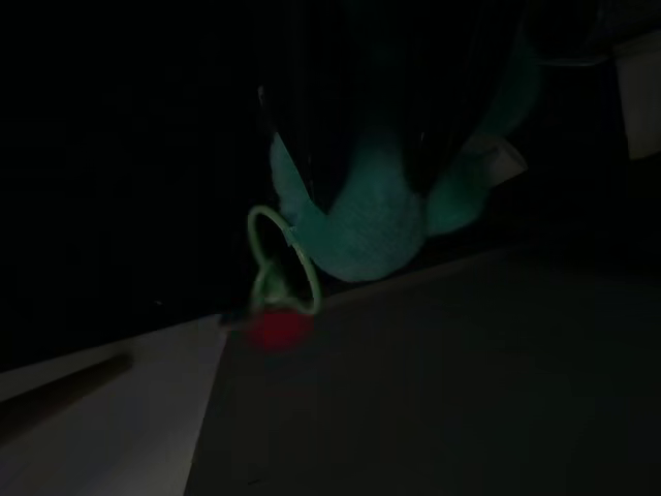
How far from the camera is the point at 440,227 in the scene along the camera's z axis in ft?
0.340

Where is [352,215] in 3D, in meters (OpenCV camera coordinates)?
(0.005, -0.009, 0.096)

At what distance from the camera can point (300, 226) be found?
4.47 inches

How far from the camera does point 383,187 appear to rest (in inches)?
3.53

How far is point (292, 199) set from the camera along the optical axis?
114mm

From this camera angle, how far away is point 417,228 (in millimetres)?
97

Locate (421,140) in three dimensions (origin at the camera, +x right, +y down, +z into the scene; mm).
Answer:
(18, -23, 81)

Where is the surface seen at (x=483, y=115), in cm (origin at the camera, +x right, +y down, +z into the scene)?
(3.0, -2.8, 8.1)

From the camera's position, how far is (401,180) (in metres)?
0.089

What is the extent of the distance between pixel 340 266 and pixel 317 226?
12mm

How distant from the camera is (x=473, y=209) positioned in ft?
0.340

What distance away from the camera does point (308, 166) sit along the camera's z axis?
0.286 feet

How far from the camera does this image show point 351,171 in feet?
0.297
